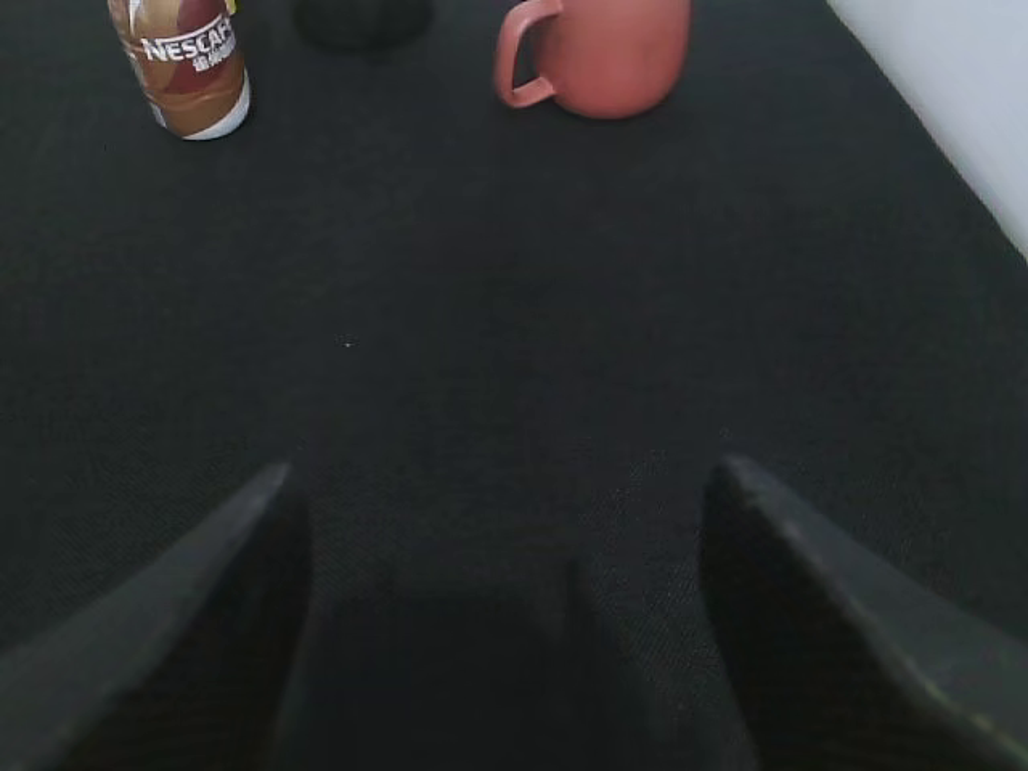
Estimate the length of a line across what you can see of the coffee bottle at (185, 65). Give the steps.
Actual size ≈ 4.9 cm
Endpoints: (135, 74), (242, 55)
Size in the image = √((242 − 135)² + (74 − 55)²) = 109 px
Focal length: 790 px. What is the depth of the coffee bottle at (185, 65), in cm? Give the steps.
Distance from the camera = focal length × actual size / size in the image = 790 × 4.9 / 109 = 35.5 cm
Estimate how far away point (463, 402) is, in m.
0.296
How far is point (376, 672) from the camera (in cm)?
24.1
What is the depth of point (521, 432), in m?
0.289
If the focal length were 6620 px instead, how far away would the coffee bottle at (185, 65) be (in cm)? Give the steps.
Distance from the camera = focal length × actual size / size in the image = 6620 × 4.9 / 109 = 297.6 cm
